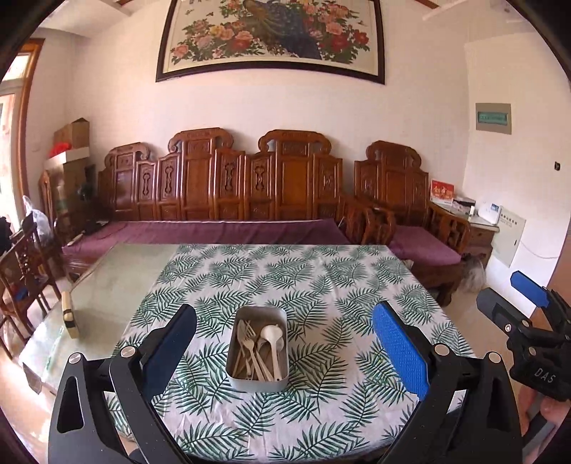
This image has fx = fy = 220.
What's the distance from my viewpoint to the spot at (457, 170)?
153.5 centimetres
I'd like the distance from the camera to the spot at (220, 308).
58.0 centimetres
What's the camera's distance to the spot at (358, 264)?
82.4 centimetres
